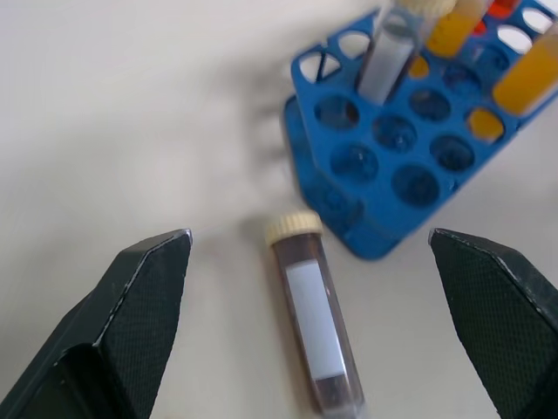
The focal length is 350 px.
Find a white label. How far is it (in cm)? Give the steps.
Position in the image: (320, 340)
Endpoints: (301, 262), (329, 377)
Apparent size = sqrt((329 - 301)^2 + (377 - 262)^2) = 118 px
Actual size ≈ 5.5 cm
Depth = focal length * actual size / apparent size = 350 * 5.5 / 118 = 16.3 cm
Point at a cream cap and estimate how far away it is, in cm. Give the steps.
Position in the image: (302, 222)
Endpoints: (265, 232), (320, 220)
Apparent size = sqrt((320 - 265)^2 + (232 - 220)^2) = 56 px
Actual size ≈ 3.1 cm
Depth = focal length * actual size / apparent size = 350 * 3.1 / 56 = 19.4 cm
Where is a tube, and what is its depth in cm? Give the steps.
Position in the image: (293, 237)
Endpoints: (292, 324), (340, 312)
Apparent size = sqrt((340 - 292)^2 + (324 - 312)^2) = 49 px
Actual size ≈ 2.4 cm
Depth = focal length * actual size / apparent size = 350 * 2.4 / 49 = 17.1 cm
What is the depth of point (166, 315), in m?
0.08
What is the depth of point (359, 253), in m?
0.20
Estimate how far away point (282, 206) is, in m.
0.21
